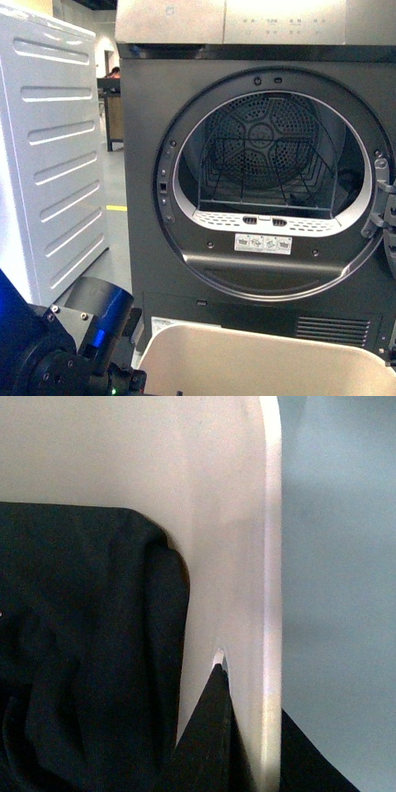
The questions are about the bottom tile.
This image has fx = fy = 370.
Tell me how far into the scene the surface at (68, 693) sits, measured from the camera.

19 centimetres

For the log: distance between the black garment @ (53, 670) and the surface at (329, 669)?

25 centimetres

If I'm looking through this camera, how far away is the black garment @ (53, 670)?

20 centimetres

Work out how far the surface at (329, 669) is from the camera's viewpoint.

34 centimetres

